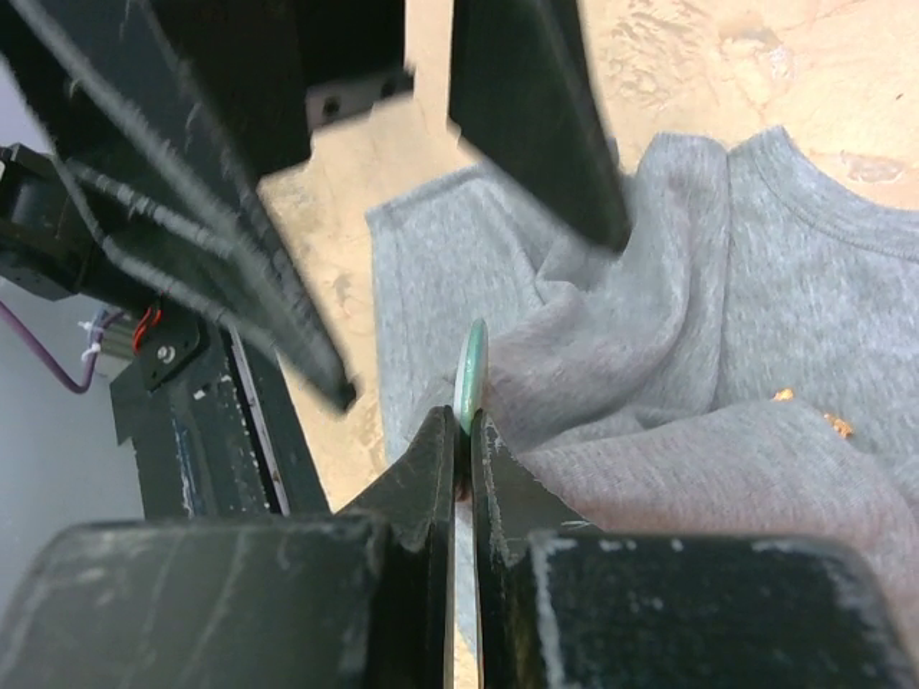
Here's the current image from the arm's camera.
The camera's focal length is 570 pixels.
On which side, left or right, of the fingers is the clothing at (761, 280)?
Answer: right
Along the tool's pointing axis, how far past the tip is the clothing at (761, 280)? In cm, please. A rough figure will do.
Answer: ~11 cm
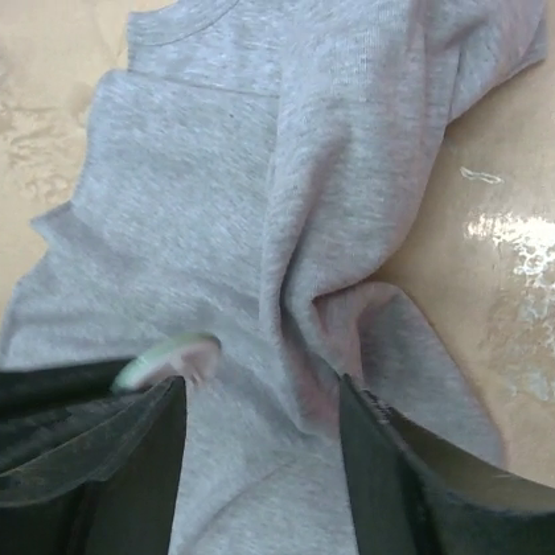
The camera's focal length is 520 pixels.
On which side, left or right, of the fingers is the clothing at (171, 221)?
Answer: left
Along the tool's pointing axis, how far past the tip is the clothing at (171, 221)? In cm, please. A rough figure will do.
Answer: ~15 cm
